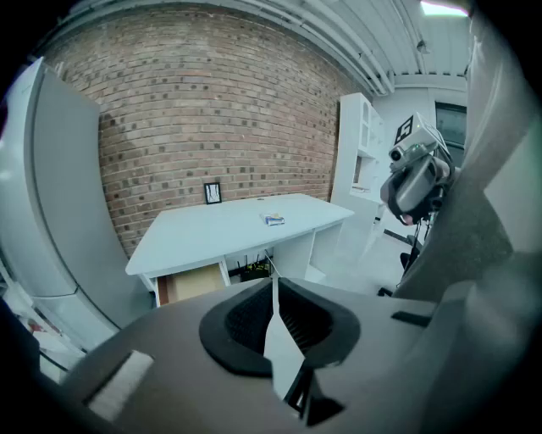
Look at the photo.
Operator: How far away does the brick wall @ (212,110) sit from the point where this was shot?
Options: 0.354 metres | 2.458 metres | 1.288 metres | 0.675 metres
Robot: 0.675 metres
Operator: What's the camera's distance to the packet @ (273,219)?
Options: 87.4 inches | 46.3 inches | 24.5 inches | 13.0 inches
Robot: 24.5 inches
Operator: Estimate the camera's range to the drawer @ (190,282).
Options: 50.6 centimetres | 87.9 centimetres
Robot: 50.6 centimetres
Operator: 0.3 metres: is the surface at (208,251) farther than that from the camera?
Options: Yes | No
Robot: Yes
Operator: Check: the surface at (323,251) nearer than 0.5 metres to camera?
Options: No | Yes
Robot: No
